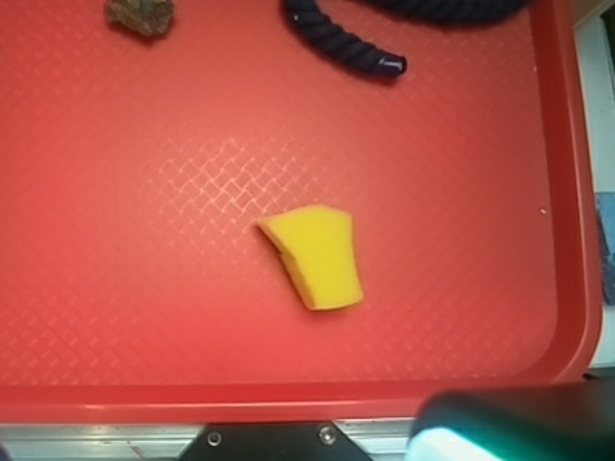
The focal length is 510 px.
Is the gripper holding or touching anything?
The gripper doesn't appear to be holding anything.
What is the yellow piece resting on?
The yellow piece is resting on the red tray.
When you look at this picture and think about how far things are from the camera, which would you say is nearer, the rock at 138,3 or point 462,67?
the rock at 138,3
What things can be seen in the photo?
red tray, yellow foam-like piece, dark rope, brownish rock-like lump, part of the gripper
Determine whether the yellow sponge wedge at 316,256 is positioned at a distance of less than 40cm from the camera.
yes
